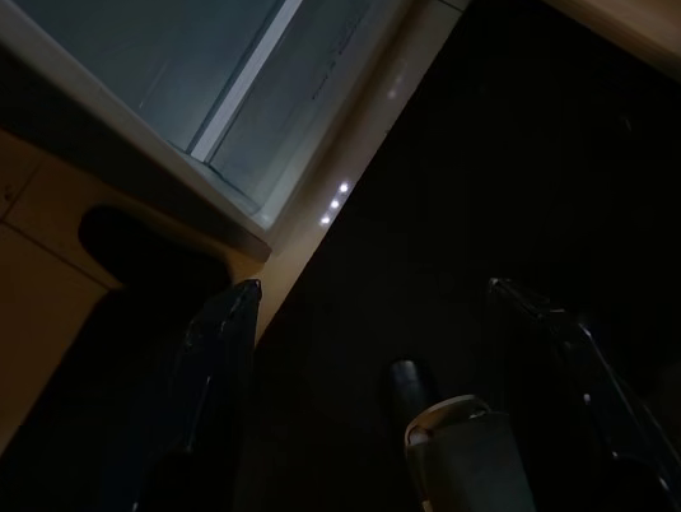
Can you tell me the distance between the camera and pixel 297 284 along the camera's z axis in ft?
2.347

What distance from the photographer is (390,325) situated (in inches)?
27.63

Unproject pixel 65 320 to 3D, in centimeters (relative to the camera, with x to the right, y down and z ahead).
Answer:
(-37.3, 8.7, 71.5)

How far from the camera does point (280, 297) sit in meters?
0.712

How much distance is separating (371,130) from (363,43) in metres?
0.130

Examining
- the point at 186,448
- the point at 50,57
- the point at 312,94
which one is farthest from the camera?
the point at 312,94

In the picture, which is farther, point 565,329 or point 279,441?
point 279,441

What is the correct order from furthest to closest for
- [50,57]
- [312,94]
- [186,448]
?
1. [312,94]
2. [50,57]
3. [186,448]

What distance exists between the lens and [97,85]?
0.765ft

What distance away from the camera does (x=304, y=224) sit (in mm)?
728

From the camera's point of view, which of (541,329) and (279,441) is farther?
(279,441)

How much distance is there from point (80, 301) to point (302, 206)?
1.075 feet

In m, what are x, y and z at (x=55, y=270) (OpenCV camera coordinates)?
(-0.393, 0.020, 0.724)

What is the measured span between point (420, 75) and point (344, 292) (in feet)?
1.101

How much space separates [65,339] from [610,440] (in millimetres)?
767

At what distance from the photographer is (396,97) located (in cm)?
75.2

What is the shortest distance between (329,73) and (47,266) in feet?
1.534

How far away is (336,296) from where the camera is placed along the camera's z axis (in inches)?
27.95

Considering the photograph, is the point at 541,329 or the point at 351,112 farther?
the point at 351,112

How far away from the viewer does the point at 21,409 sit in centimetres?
70.6

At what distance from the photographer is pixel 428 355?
2.280 feet

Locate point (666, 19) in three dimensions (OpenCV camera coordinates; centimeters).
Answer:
(42.3, -30.7, 65.6)

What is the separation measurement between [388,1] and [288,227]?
0.325m
